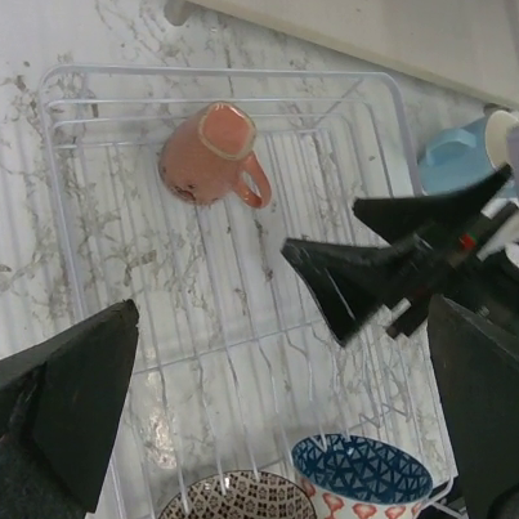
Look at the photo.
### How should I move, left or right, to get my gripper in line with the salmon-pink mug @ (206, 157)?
left

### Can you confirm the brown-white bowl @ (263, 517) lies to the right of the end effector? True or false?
false

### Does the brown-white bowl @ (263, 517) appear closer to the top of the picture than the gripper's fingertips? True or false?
false

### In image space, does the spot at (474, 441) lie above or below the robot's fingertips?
below

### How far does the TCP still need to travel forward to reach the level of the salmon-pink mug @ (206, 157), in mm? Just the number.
209

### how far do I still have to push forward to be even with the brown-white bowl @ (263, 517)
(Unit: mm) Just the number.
11

